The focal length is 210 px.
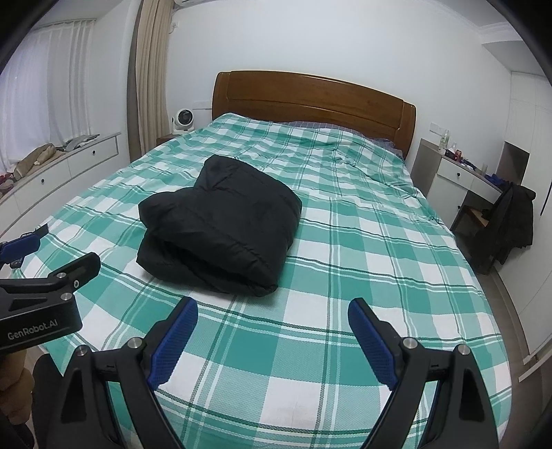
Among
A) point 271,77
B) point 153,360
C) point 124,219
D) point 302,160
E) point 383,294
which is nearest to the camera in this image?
point 153,360

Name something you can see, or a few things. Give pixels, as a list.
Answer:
- dark coat [510, 225]

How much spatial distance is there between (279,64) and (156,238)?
191.1cm

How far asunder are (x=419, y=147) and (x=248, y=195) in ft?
6.538

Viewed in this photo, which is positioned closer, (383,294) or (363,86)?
(383,294)

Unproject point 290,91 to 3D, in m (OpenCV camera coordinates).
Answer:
(0.144, -1.258, 1.507)

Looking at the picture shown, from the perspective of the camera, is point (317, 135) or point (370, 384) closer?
point (370, 384)

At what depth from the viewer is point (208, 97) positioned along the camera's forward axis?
176.6 centimetres

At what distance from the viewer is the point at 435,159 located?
4.241 feet

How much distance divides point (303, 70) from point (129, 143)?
1918 millimetres

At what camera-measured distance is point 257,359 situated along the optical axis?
29.5 cm

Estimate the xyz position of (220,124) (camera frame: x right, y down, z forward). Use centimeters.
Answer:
(-41.0, -88.7, 144.9)

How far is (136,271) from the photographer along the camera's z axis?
39.0 centimetres

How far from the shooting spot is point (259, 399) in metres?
0.240

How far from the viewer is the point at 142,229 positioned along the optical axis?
49.9cm

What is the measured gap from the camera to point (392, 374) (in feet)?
0.202

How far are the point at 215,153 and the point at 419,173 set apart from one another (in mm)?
1750

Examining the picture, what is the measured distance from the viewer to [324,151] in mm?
1316
